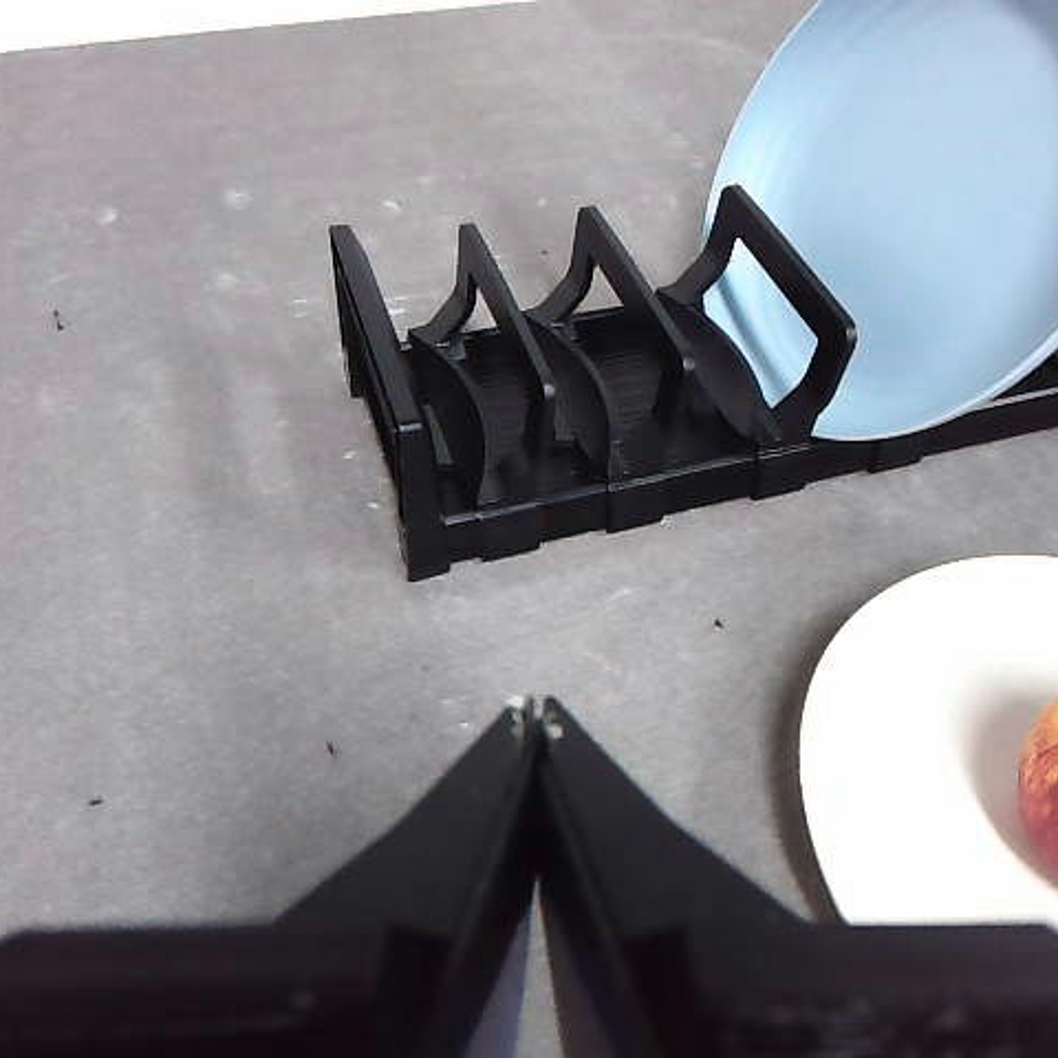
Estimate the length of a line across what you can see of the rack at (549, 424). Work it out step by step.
Actual span ≈ 12.4 cm
Edge pixels: (747, 193), (813, 480)
Apparent span = √((813 - 747)² + (480 - 193)²) = 294 px
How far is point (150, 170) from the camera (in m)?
0.55
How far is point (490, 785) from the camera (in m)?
0.10
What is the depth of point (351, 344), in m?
0.42
